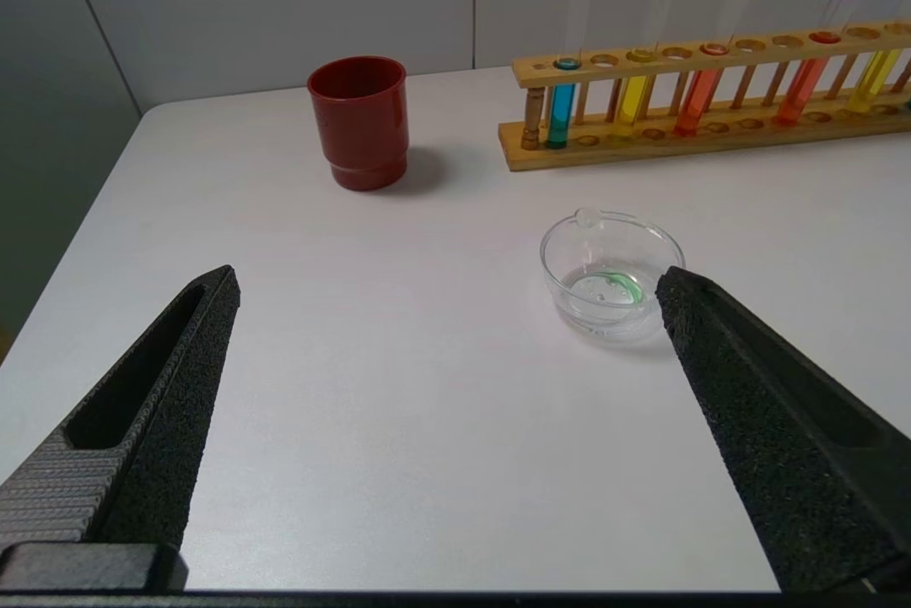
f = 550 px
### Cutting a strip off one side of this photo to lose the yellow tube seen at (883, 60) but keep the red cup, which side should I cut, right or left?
right

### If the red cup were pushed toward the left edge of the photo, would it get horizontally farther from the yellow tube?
yes

